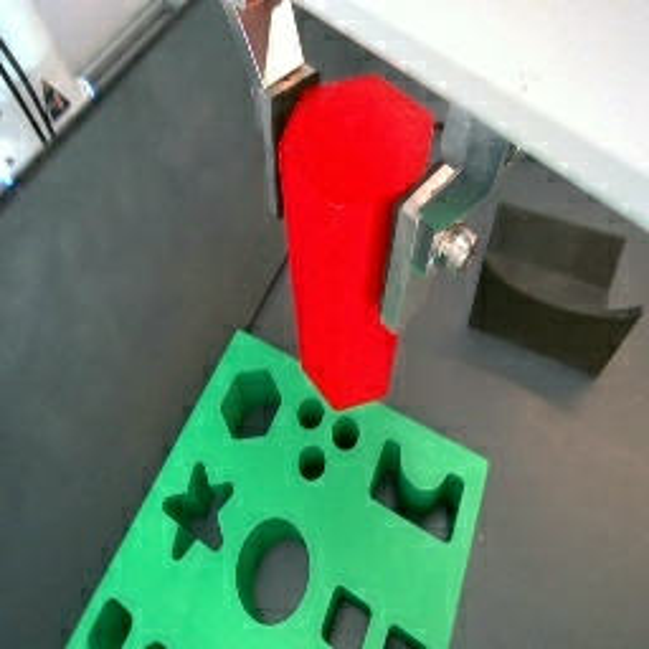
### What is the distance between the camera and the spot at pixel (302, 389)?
roughly 0.338 m

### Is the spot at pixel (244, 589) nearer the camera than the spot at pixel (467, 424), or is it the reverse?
the spot at pixel (244, 589)

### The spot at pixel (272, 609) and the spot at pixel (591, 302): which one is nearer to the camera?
the spot at pixel (272, 609)

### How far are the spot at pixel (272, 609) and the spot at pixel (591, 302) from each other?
roughly 0.367 m

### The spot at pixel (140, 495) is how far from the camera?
roughly 0.348 m

